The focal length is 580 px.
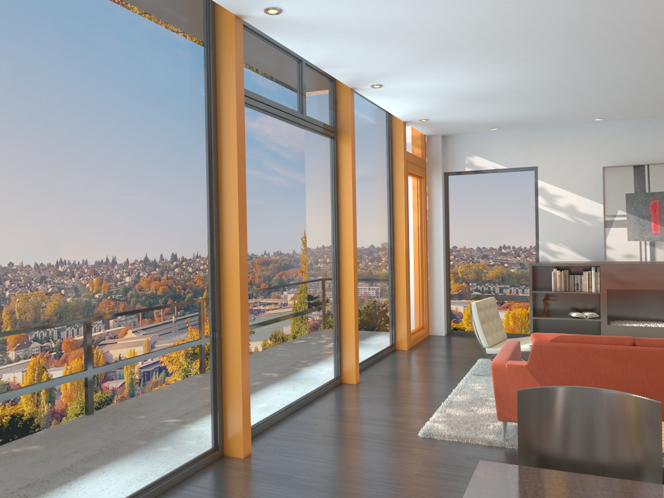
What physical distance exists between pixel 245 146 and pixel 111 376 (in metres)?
2.08

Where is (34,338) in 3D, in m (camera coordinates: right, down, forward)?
(-1.43, 0.46, 2.77)

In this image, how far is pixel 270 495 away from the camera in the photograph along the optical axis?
11.4 ft

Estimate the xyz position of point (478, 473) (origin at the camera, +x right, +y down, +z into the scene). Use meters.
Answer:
(0.51, 0.81, 2.02)

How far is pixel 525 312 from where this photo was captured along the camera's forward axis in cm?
873

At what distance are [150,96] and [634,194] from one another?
682 centimetres

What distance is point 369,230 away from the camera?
7147 millimetres

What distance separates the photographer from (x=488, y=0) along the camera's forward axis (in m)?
3.90

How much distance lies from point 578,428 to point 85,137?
2.73 metres

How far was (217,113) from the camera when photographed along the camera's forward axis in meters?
4.13

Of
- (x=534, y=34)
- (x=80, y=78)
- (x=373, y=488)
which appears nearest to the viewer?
(x=80, y=78)

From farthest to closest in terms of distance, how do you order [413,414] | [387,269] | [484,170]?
[484,170] > [387,269] > [413,414]

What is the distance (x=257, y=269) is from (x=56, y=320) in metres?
1.97

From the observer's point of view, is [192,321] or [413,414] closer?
[192,321]

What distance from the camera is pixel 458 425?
15.2 ft

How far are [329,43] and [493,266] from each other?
5295 millimetres

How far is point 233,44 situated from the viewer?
13.3ft

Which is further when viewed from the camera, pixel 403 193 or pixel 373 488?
pixel 403 193

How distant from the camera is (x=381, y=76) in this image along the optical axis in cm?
570

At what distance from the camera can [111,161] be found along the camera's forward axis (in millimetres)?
3236

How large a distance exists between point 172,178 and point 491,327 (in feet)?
13.5

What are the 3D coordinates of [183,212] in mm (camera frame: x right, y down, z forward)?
(-984, -210, 3821)

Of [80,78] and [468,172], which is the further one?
[468,172]
